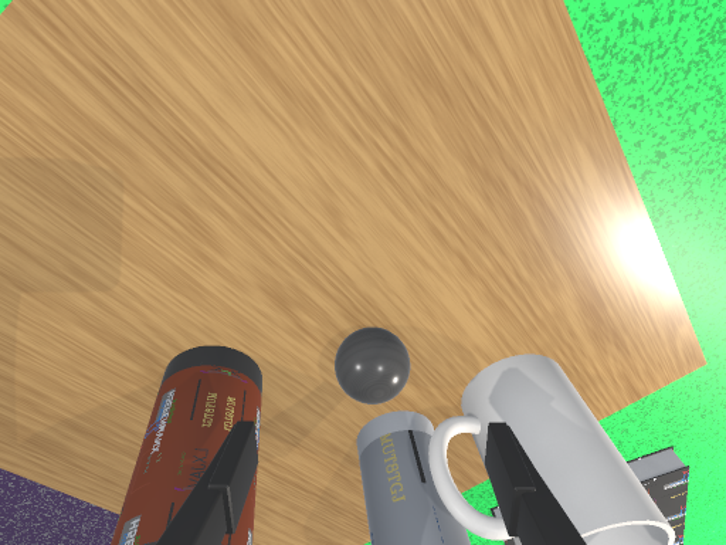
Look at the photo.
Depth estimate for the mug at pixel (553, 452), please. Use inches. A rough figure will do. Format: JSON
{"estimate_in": 9}
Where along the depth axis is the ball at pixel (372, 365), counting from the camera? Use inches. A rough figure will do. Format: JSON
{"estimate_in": 8}
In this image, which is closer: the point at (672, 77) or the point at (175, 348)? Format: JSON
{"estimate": "point at (672, 77)"}
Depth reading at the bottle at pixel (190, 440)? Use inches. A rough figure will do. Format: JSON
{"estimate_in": 7}
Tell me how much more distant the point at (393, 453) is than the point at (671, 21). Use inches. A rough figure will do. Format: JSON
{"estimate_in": 3}
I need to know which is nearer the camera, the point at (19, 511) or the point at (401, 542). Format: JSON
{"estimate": "point at (401, 542)"}
